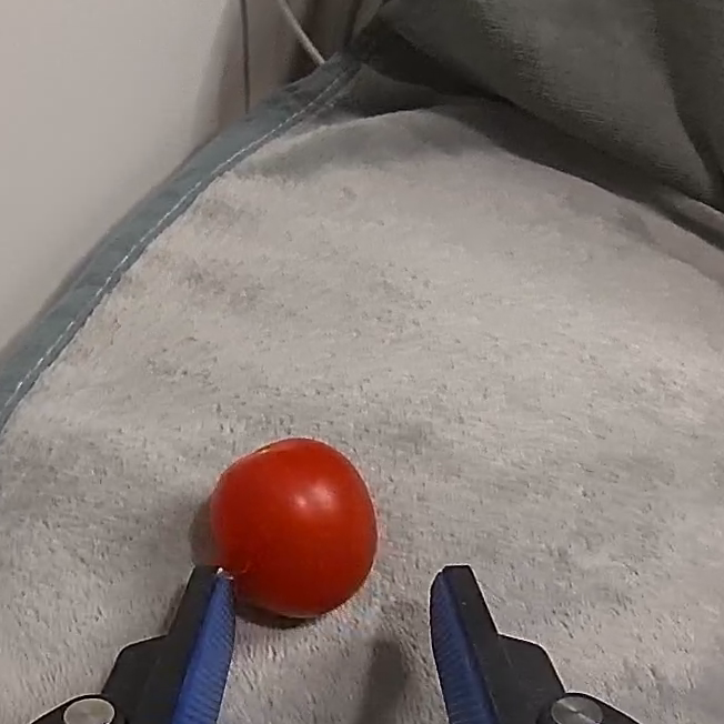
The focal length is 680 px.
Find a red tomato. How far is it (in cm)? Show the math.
Pixel: (294, 528)
Endpoints: (249, 452), (329, 612)
Size in pixels = sqrt((329 - 249)^2 + (612 - 452)^2) = 179 px
Actual size: about 3.1 cm
Depth = focal length * actual size / size in pixels = 680 * 3.1 / 179 = 11.8 cm
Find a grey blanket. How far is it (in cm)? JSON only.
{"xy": [459, 339], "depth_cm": 18.1}
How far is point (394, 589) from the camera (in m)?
0.134
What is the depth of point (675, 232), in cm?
25.0
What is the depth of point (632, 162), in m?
0.251
